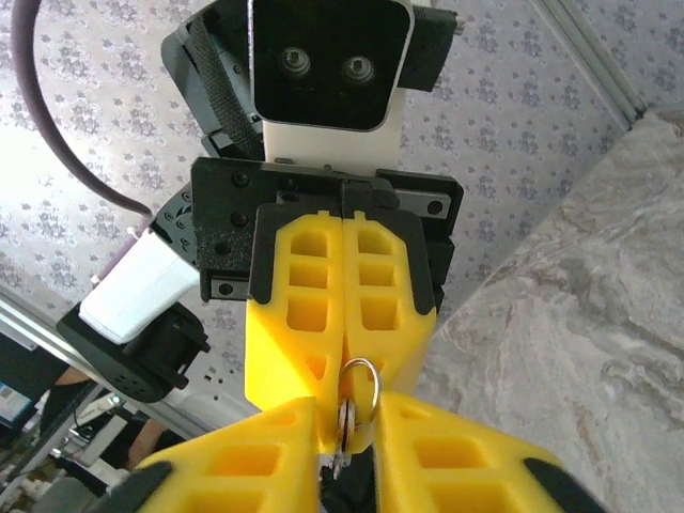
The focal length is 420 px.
Estimate depth: the ringed key near (344, 426).

92mm.

Which is nearer to us in this shot, the spot at (618, 127) or the spot at (110, 71)?

The spot at (110, 71).

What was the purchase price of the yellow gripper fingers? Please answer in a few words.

The photo cannot show this.

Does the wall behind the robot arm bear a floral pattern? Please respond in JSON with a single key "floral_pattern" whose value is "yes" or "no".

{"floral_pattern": "yes"}

Which is farther out, the spot at (488, 326) or the spot at (627, 292)?

The spot at (488, 326).

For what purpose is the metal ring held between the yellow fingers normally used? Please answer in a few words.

Holding keys together.

